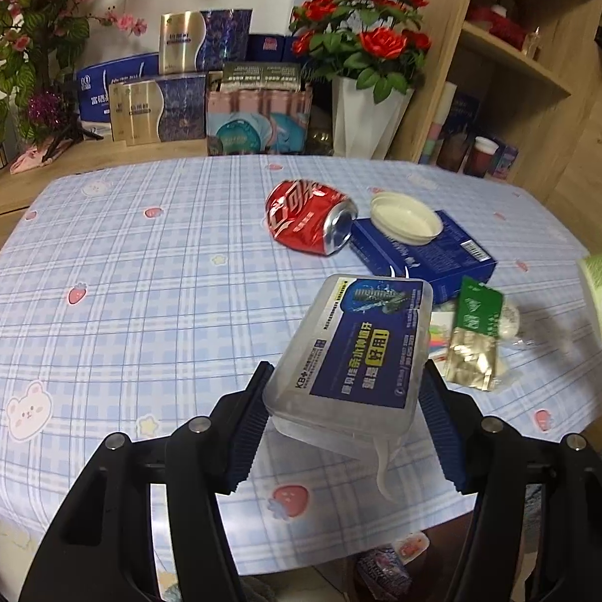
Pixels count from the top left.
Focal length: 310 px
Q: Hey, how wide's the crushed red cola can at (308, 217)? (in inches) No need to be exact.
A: 4 inches
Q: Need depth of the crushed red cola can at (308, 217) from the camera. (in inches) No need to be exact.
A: 14 inches
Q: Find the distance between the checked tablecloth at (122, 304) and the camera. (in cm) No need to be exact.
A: 25 centimeters
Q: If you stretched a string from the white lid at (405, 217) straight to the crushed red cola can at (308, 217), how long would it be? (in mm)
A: 120 millimeters
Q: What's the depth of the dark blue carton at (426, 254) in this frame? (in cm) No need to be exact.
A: 33 centimeters
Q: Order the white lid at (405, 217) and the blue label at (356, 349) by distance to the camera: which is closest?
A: The blue label
